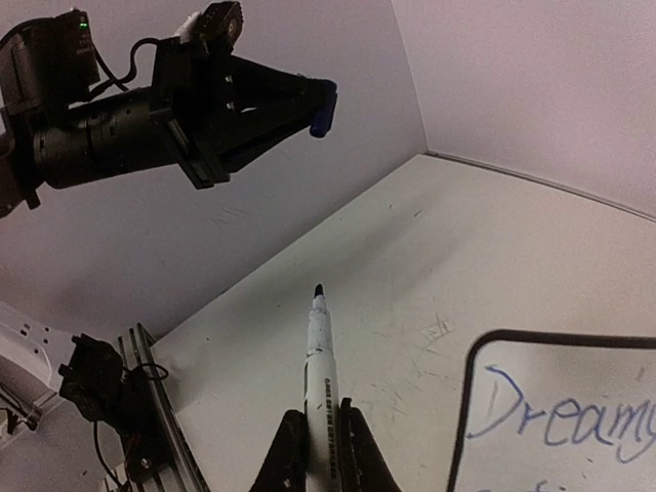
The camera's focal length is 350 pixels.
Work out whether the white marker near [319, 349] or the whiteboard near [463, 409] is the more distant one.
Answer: whiteboard
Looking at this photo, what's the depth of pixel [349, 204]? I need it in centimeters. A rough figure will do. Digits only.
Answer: 72
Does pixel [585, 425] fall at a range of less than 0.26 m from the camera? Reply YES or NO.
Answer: YES
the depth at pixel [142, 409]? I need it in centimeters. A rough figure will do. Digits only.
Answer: 41
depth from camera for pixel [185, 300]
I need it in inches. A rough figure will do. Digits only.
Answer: 24
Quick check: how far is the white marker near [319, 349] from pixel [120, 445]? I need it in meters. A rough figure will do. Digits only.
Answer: 0.48
